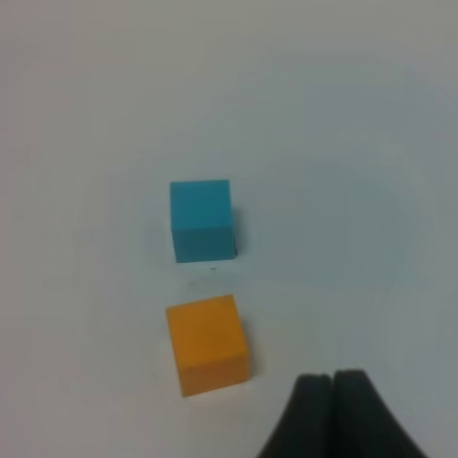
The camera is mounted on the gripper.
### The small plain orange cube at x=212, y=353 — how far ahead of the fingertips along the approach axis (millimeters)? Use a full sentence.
Along the tool axis, the small plain orange cube at x=212, y=353 sits beyond the tool tip by 203 millimeters.

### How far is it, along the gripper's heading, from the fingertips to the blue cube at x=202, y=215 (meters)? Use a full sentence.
Along the gripper's pointing direction, the blue cube at x=202, y=215 lies ahead of the fingertips by 0.294 meters.

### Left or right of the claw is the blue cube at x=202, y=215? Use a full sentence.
The lateral correction needed for the blue cube at x=202, y=215 is to the left.

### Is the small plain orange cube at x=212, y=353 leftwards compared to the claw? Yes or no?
yes

